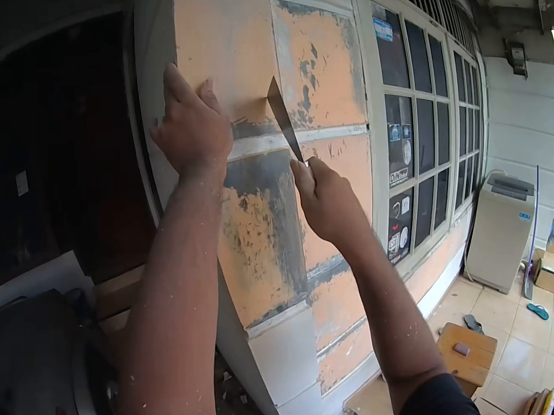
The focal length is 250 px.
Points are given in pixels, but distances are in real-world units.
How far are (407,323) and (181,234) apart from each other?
11.38 inches

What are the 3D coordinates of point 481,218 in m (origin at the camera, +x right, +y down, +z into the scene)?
(1.596, 0.056, 1.491)

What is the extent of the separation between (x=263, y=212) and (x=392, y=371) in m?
0.319

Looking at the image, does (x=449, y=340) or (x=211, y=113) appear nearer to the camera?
(x=211, y=113)

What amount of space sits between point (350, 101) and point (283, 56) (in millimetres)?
215

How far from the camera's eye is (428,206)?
3.282ft

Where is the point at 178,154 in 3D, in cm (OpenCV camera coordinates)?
(-11.9, -6.5, 28.2)

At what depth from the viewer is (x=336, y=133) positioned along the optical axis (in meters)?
0.559

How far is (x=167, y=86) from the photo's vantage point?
28.2 cm

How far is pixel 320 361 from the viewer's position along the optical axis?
744mm

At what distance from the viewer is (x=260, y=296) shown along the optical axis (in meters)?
0.435

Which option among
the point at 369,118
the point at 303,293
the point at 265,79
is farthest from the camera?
the point at 369,118

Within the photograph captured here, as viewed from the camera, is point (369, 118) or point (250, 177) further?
point (369, 118)

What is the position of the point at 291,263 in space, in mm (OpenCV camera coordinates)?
(27, 103, 458)

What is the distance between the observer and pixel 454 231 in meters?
1.341

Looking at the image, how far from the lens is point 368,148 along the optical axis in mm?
632

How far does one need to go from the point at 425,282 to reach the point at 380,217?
2.553ft

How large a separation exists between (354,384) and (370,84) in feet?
4.116

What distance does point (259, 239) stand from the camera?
408mm

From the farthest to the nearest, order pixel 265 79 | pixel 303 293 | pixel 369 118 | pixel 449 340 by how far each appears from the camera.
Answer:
pixel 449 340
pixel 369 118
pixel 303 293
pixel 265 79

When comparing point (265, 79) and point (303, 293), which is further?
point (303, 293)

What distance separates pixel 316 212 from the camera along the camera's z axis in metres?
0.293

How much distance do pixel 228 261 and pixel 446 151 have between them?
1.195 metres
